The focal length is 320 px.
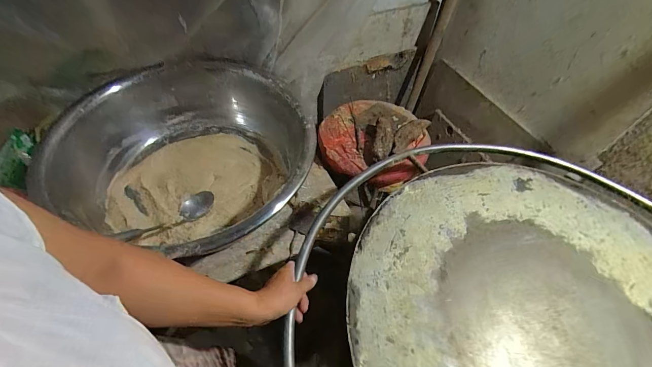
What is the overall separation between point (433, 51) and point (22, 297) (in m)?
1.25

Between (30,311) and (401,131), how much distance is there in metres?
0.86

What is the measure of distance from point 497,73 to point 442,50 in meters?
0.20

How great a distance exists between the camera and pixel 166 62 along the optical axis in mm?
988

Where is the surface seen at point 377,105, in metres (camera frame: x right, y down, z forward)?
(0.165, -0.249, 1.026)

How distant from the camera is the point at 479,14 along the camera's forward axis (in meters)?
1.03

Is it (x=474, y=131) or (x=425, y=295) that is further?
(x=474, y=131)

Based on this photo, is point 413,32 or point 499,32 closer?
point 499,32

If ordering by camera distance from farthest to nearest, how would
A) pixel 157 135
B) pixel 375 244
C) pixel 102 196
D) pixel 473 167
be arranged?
pixel 157 135, pixel 102 196, pixel 473 167, pixel 375 244

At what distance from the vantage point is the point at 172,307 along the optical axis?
1.314 feet

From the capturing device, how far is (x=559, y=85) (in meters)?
0.88

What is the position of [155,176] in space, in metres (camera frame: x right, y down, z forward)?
(-0.474, -0.020, 0.889)

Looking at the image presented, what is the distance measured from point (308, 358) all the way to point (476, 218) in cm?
72.2

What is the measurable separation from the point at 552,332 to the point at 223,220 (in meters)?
0.69

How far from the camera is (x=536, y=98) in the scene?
0.94 meters

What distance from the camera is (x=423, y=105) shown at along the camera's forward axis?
51.23 inches

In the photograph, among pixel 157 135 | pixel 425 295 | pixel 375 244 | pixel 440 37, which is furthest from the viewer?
pixel 440 37

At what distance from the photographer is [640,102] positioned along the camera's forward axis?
0.73 meters

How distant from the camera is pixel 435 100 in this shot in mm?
1274

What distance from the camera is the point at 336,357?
100.0 cm

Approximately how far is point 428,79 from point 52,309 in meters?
1.27

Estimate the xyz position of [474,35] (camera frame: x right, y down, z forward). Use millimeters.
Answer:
(499, -499, 1078)
